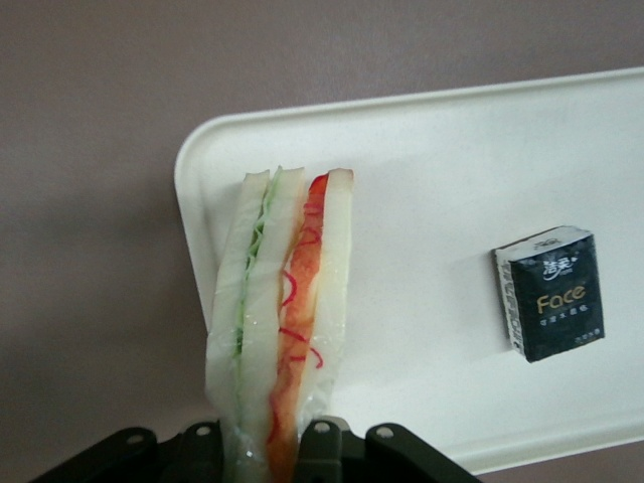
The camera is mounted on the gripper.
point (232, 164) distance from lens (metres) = 0.22
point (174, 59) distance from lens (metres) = 0.21
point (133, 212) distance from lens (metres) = 0.22
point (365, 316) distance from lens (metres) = 0.25
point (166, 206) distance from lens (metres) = 0.23
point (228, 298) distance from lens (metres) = 0.14
